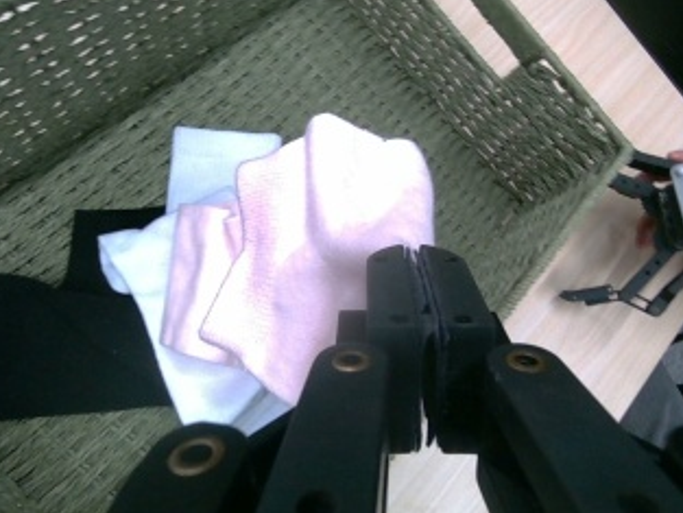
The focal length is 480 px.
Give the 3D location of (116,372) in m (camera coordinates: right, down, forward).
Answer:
(-0.129, 0.066, 0.278)

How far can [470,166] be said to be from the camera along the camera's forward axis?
378mm

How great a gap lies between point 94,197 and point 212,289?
0.119 meters

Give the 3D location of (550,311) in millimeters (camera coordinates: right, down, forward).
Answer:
(172, 45, 380)

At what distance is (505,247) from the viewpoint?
0.323 metres

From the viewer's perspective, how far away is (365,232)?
0.142m

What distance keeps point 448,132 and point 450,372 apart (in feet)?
1.080

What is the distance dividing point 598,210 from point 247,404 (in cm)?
34.1

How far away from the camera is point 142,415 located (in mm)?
288

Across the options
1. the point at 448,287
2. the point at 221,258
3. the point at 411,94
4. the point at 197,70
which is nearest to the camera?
the point at 448,287

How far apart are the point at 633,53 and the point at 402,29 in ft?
0.900

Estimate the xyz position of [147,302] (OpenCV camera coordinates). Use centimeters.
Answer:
(-11.2, 2.6, 28.0)

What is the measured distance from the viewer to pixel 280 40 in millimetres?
356

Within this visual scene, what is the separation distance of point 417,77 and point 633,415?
0.400 metres

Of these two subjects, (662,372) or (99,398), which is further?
(662,372)

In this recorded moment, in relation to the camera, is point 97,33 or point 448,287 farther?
point 97,33

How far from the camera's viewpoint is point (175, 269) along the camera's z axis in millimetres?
267

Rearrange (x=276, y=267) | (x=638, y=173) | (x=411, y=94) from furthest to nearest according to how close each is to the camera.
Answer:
(x=638, y=173) > (x=411, y=94) > (x=276, y=267)

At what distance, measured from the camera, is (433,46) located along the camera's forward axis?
0.341 metres

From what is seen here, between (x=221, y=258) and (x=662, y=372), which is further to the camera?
(x=662, y=372)

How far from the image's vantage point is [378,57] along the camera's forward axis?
0.375 m

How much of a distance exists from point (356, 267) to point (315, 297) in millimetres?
21

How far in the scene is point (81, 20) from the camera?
241mm
